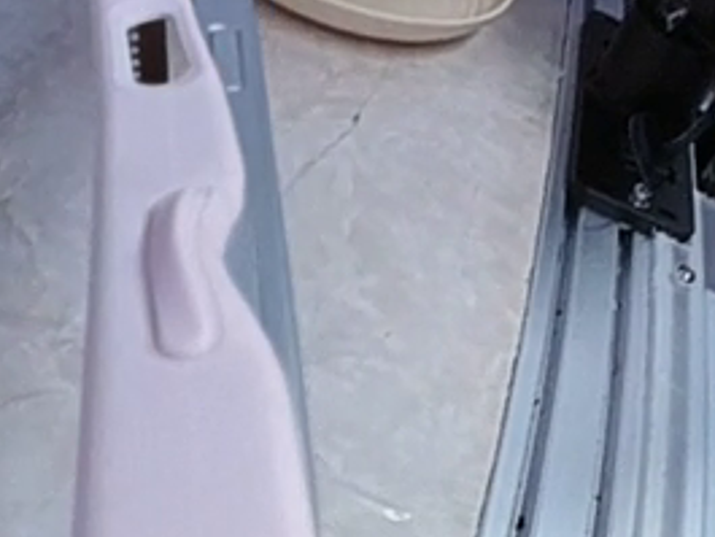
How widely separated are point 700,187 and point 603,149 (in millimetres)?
66

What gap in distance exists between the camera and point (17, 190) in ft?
1.126

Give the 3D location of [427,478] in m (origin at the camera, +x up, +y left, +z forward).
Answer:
(-0.072, -0.025, 0.322)

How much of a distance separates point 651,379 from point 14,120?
28.3 cm

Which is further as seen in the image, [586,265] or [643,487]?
[586,265]

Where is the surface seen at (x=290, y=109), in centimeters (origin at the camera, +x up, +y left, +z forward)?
(7.3, 3.0, 43.2)

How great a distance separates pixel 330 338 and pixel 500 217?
0.120m

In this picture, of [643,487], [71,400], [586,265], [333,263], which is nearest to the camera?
[71,400]

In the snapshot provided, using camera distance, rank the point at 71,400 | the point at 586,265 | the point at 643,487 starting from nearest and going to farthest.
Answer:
the point at 71,400, the point at 643,487, the point at 586,265

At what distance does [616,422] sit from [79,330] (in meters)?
0.207

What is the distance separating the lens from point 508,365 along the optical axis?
37.0cm

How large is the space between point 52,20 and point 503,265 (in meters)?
0.235

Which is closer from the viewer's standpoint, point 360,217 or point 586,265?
point 360,217

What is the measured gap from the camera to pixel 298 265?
367mm

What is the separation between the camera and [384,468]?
31.8 centimetres

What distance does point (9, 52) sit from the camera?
0.394m

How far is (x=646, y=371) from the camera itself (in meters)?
0.390

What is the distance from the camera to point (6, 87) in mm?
378

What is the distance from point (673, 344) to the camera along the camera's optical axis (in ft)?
1.338

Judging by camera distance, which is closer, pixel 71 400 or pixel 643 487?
pixel 71 400

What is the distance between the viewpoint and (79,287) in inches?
12.81

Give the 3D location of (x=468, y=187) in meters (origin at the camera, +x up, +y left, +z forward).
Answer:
(0.036, -0.051, 0.437)
